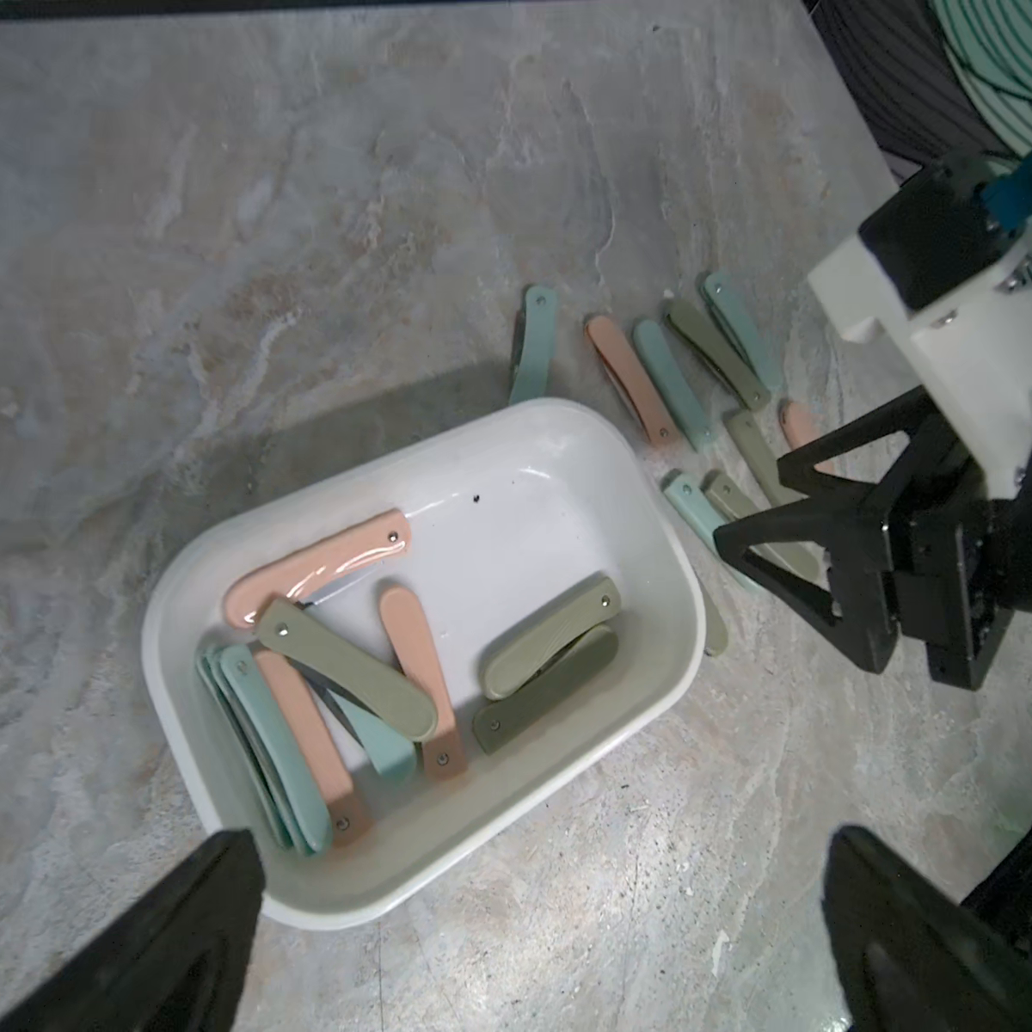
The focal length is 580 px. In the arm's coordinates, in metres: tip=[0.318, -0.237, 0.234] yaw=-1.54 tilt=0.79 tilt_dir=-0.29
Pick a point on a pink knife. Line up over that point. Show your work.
Pink knife: at (321, 573)
Spot straight below the gripper: (405, 750)
Offset right in the image: about -0.048 m
Offset up in the image: about 0.083 m
Image right, in the arm's axes = (cos(yaw), sin(yaw)) = (cos(-1.54), sin(-1.54)) = (0.031, -1.000)
Image up, in the arm's axes = (-sin(yaw), cos(yaw)) = (1.000, 0.031)
Move = offset right * image right + offset up * image up = -0.048 * (0.031, -1.000) + 0.083 * (1.000, 0.031) = (0.082, 0.051) m
Goal = tip + move = (0.318, -0.237) + (0.082, 0.051) = (0.400, -0.186) m
Distance to move = sqrt(0.082^2 + 0.051^2) = 0.097 m
Already lined up (within 0.02 m)? 0.097 >= 0.02, so no
